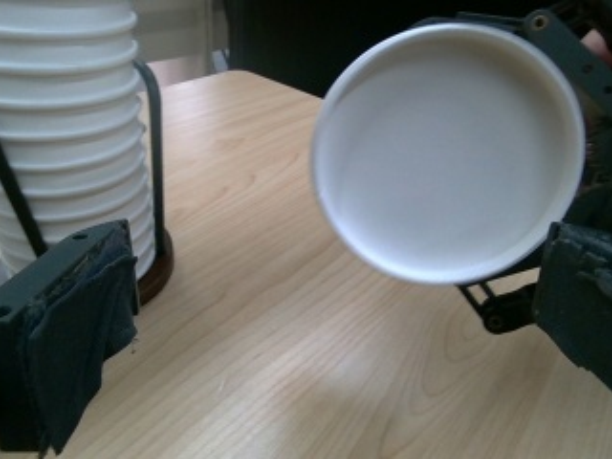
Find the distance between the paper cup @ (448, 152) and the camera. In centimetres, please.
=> 12
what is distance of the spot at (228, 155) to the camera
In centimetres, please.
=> 41
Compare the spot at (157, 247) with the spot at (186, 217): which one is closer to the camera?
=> spot at (157, 247)
